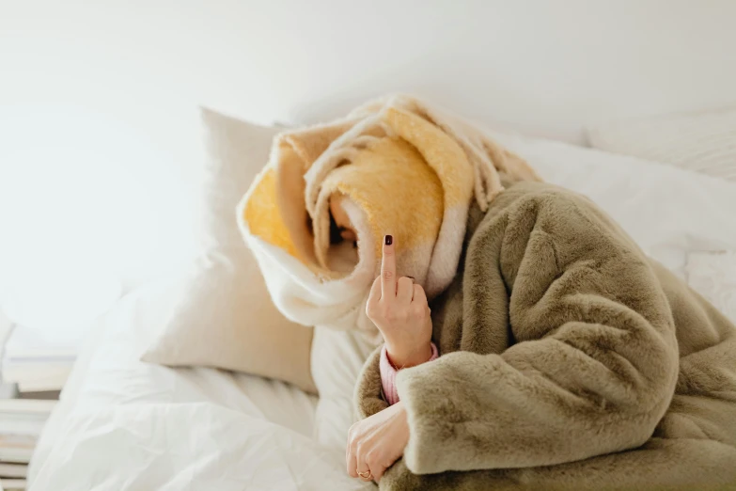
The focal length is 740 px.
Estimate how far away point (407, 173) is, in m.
0.949
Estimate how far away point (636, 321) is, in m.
0.775
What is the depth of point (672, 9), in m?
1.323
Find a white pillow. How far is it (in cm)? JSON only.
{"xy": [231, 277], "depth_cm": 120.3}
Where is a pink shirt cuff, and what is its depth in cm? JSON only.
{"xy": [392, 373], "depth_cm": 91.8}
